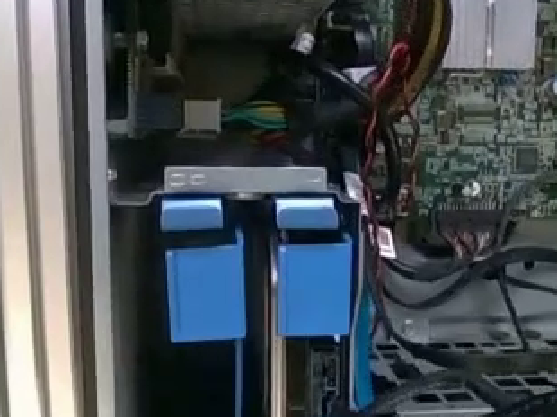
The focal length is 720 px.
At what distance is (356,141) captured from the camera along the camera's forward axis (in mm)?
277

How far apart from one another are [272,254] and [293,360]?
3.2cm

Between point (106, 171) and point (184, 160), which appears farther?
point (184, 160)

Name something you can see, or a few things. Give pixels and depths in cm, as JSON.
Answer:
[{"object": "disk", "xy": [308, 328], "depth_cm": 19.7}]

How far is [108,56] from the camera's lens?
0.604 feet

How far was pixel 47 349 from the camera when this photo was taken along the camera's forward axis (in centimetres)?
33.7

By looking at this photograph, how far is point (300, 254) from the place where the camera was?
0.195m

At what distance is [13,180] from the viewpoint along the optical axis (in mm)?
328

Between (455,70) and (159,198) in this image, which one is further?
(455,70)

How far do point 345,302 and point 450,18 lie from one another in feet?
0.421

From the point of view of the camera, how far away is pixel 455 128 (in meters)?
0.334

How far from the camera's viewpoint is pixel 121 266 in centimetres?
19.7

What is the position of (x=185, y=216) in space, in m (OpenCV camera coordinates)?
(-0.024, 0.002, 0.187)

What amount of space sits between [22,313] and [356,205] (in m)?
0.204

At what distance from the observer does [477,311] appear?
35.8 centimetres

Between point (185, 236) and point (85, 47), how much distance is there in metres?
0.055

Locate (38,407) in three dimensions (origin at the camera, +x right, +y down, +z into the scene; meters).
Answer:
(-0.115, 0.095, 0.339)

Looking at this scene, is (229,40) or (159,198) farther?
(229,40)
